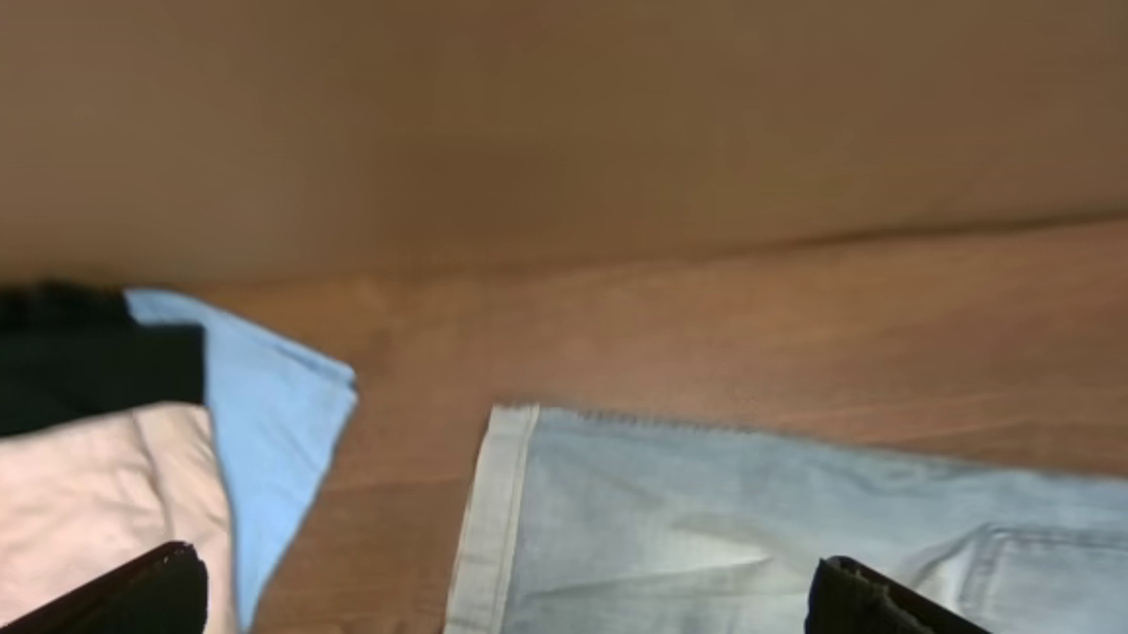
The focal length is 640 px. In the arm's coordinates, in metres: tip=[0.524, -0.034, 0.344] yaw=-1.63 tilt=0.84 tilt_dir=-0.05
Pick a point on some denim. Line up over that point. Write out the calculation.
Denim: at (650, 531)
Going straight down, the gripper lands at: (509, 603)
Gap right in the image: about 0.095 m
Gap up in the image: about 0.047 m
Image right, in the arm's axes = (cos(yaw), sin(yaw)) = (cos(-1.63), sin(-1.63)) = (-0.059, -0.998)
Image up, in the arm's axes = (-sin(yaw), cos(yaw)) = (0.998, -0.059)
Move = gap right * image right + gap up * image up = 0.095 * (-0.059, -0.998) + 0.047 * (0.998, -0.059) = (0.041, -0.098) m
Goal = tip + move = (0.524, -0.034) + (0.041, -0.098) = (0.565, -0.132) m
Distance to move = sqrt(0.041^2 + (-0.098)^2) = 0.106 m
Lined up already (within 0.02 m)? 0.106 >= 0.02, so no
